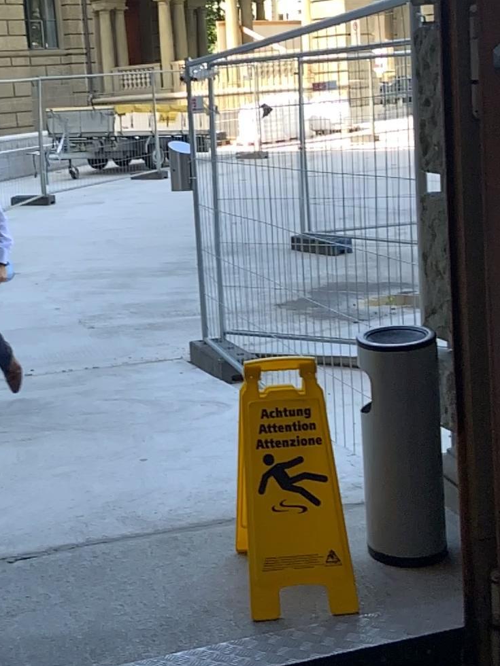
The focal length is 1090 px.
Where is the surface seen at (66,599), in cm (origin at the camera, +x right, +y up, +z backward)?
(-50, -72, -299)

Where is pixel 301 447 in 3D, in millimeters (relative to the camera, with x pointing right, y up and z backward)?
(133, -301, -2949)

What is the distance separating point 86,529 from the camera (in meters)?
3.51

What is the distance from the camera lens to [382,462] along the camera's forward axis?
122 inches

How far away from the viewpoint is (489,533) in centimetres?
265

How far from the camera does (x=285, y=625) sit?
2.81m

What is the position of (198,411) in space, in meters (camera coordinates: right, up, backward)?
(-0.24, -0.36, -5.03)

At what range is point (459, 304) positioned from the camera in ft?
8.40

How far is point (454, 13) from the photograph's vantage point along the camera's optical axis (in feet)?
7.87

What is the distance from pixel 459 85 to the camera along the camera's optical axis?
7.91ft

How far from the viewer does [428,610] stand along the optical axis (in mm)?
2890

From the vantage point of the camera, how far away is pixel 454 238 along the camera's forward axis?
8.27ft
